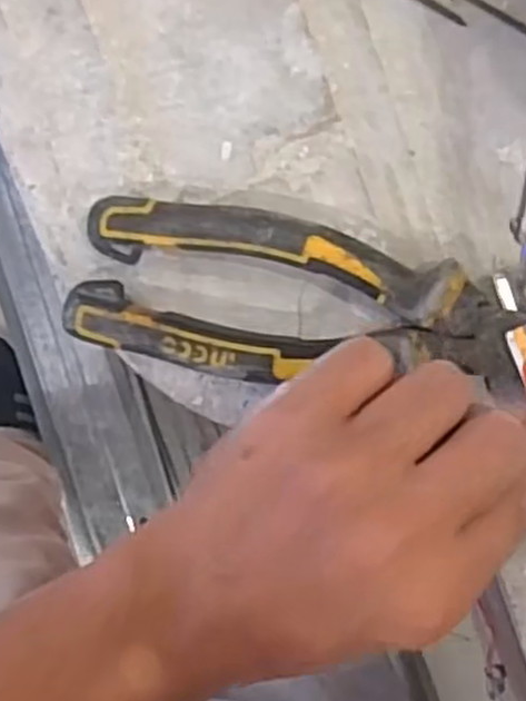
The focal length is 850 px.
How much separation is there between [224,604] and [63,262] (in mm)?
146

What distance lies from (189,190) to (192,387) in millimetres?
74

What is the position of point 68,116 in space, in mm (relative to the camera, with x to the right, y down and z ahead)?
(-71, -87, 318)

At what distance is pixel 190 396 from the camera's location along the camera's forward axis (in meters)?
0.328

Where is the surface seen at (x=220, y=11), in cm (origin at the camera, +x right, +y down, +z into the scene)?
(-1.5, -12.4, 30.8)

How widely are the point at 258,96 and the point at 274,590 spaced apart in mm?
176

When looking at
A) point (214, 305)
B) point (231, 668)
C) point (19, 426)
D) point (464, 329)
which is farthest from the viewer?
point (19, 426)

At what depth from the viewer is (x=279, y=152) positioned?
314 millimetres

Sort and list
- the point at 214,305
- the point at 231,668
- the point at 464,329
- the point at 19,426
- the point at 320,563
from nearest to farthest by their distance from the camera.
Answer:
the point at 320,563 → the point at 231,668 → the point at 464,329 → the point at 214,305 → the point at 19,426

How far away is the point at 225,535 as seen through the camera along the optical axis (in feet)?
0.780

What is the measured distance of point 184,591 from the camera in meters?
0.248

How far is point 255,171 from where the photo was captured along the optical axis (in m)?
0.314

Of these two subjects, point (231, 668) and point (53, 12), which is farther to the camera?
point (53, 12)

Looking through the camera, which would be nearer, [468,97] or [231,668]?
[231,668]

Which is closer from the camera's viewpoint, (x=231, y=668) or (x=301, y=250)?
(x=231, y=668)

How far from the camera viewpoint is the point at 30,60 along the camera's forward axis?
314 mm

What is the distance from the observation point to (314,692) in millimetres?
438

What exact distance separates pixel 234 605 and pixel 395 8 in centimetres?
21.2

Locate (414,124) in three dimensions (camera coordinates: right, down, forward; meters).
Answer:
(0.056, -0.084, 0.307)

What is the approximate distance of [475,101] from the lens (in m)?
0.304

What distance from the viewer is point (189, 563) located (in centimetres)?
24.5

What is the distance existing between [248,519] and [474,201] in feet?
0.491

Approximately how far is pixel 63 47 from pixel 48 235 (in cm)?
6.9
